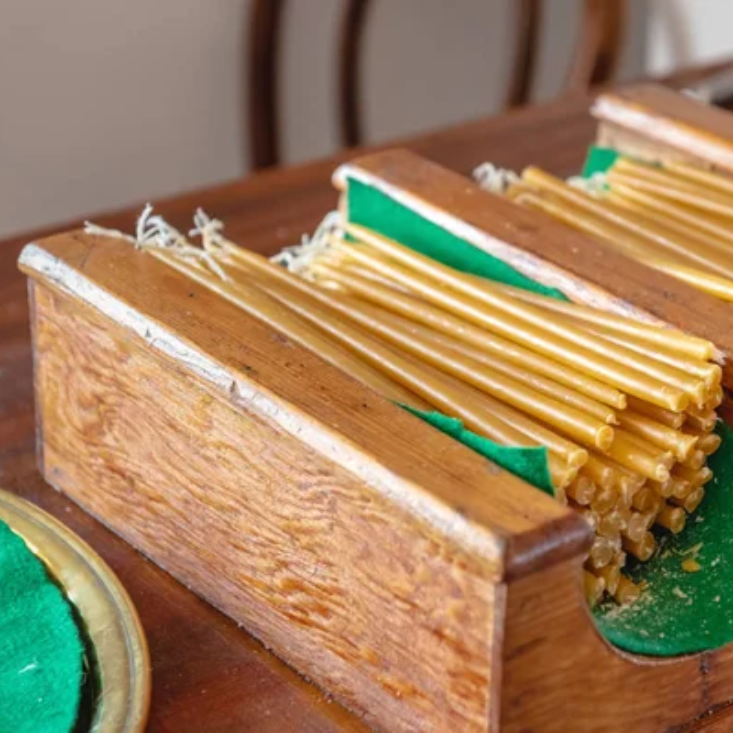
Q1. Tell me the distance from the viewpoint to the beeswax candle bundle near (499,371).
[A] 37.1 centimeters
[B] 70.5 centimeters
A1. B

